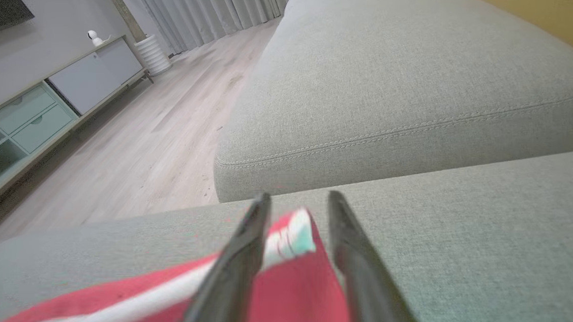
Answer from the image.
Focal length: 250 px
1. Estimate depth: the surface at <97, 3>. No need to be exact. Answer in a sentence.
The depth of the surface at <97, 3> is 2.5 m.
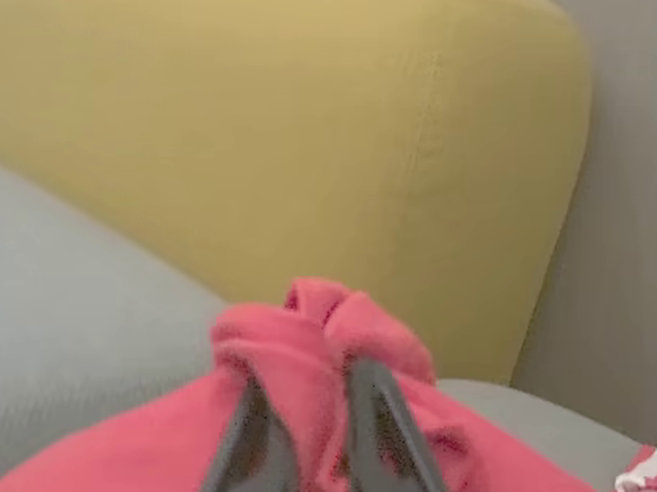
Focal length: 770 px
2. Estimate depth: the surface at <8, 336>. No need to be exact. Answer in a sentence.
The depth of the surface at <8, 336> is 0.5 m.
